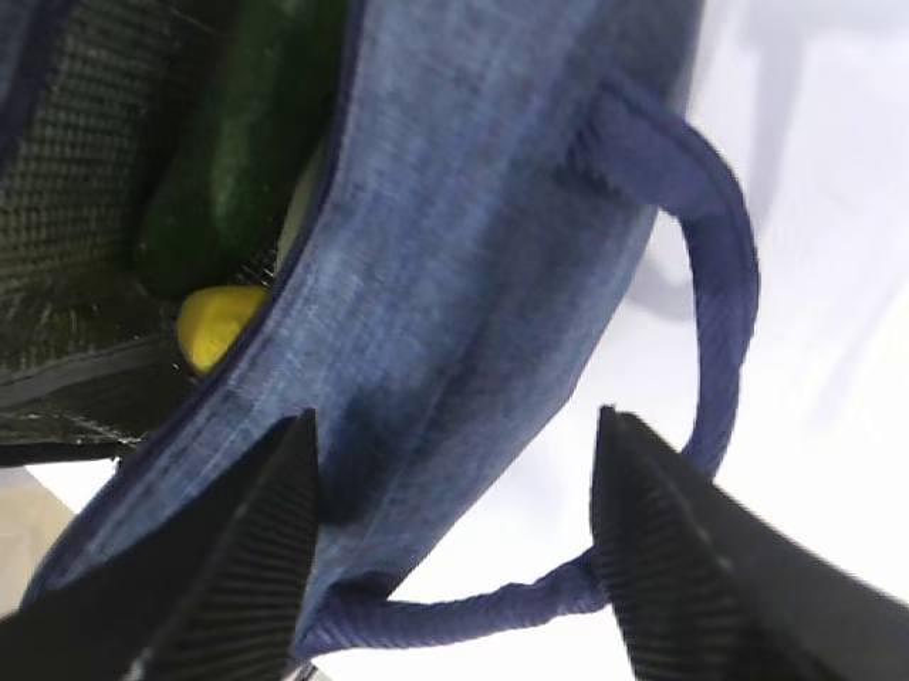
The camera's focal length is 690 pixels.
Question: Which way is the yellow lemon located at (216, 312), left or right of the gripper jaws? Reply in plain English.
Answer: I'd say left.

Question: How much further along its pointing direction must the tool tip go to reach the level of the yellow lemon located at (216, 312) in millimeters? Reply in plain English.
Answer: Estimated 97 mm.

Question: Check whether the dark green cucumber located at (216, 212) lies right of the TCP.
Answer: No

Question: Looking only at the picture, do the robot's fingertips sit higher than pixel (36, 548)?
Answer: Yes.

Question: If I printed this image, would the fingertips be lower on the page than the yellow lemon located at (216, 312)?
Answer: Yes.

